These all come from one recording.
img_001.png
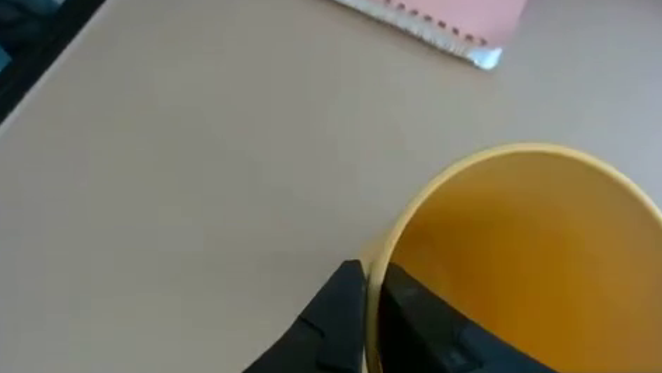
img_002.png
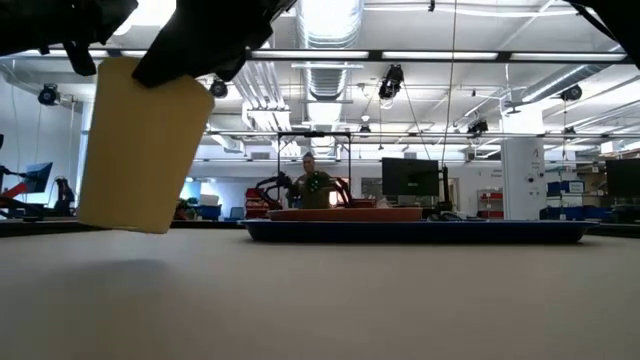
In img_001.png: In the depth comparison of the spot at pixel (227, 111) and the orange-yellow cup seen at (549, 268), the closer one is the orange-yellow cup seen at (549, 268).
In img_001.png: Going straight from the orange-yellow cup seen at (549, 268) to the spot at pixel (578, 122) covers 16.3 cm.
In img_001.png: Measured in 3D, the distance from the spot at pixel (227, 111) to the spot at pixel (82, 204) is 8.8 cm.
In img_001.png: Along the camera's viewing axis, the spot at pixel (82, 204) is 22.8 cm out.
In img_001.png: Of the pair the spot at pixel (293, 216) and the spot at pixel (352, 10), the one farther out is the spot at pixel (352, 10).
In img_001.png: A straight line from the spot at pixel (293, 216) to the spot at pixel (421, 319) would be 16.6 cm long.
